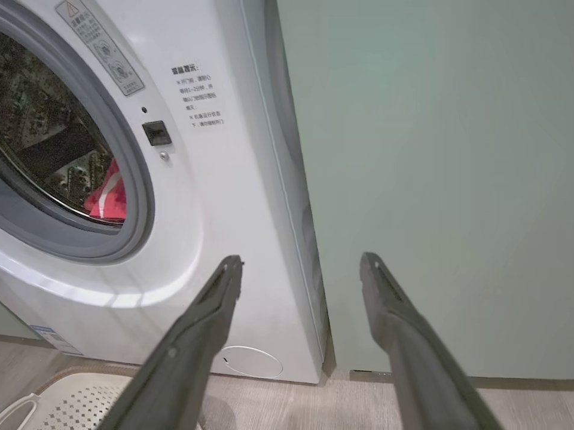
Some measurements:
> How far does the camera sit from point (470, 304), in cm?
Around 31.5 cm.
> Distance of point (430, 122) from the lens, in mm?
209 mm.
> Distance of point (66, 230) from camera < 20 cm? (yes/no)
No
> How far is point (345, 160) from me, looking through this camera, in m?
Estimated at 0.241 m.
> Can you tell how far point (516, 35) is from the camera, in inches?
It's 6.6 in away.
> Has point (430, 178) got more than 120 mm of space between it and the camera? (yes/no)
Yes
